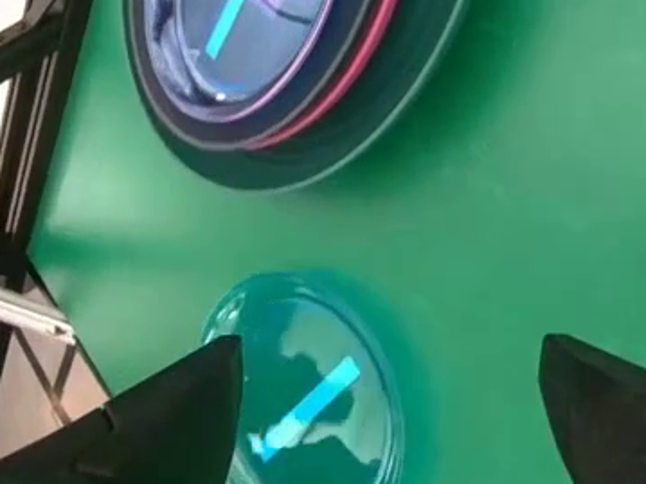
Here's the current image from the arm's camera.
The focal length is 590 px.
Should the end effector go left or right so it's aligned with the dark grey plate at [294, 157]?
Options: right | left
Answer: left
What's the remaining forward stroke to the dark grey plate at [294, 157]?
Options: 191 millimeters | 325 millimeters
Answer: 191 millimeters
